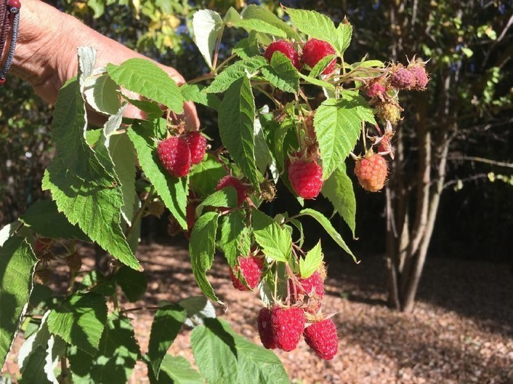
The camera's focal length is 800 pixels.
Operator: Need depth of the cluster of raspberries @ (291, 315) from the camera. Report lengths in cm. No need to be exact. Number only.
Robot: 46
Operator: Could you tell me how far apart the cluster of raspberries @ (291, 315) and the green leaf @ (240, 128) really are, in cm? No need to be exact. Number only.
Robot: 12
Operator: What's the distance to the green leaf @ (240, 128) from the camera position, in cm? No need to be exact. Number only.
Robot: 43
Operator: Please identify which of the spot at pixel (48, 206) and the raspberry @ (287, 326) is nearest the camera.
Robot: raspberry @ (287, 326)
